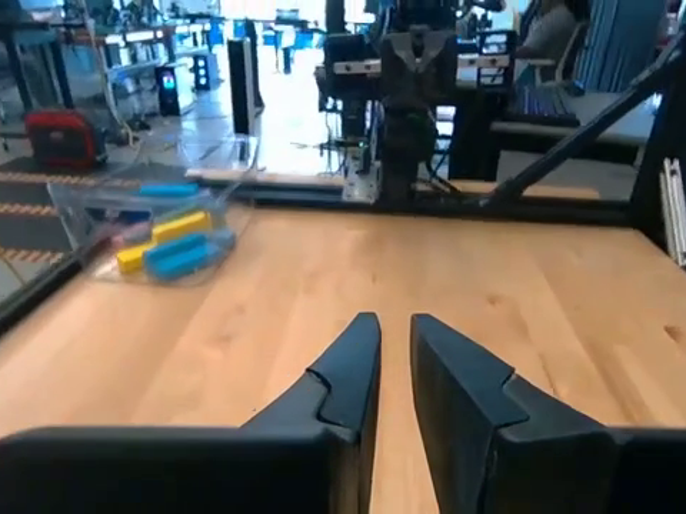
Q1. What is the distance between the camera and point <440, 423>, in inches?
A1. 3.2

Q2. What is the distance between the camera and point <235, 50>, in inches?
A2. 127.5

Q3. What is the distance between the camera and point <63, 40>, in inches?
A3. 146.0

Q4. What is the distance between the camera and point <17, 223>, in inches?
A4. 103.4

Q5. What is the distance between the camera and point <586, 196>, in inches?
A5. 30.3

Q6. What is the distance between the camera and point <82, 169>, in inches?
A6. 136.9

